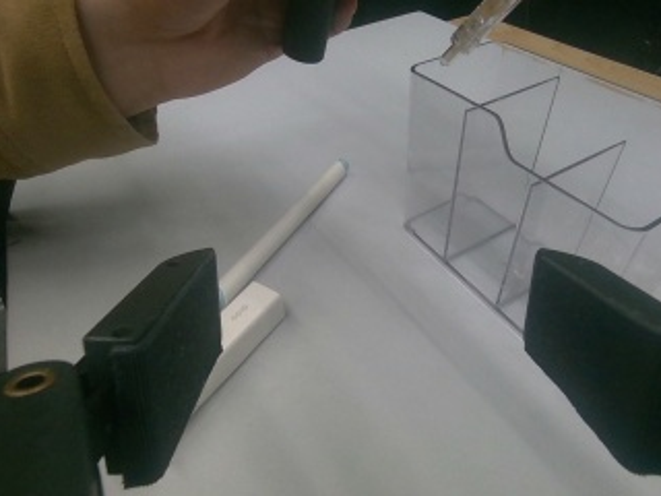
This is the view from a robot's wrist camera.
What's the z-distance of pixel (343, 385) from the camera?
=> Around 21.0 cm.
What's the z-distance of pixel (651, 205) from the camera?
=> Around 19.8 cm.
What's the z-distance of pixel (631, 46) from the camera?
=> Around 146.3 cm.
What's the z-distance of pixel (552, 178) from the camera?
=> Around 18.2 cm.
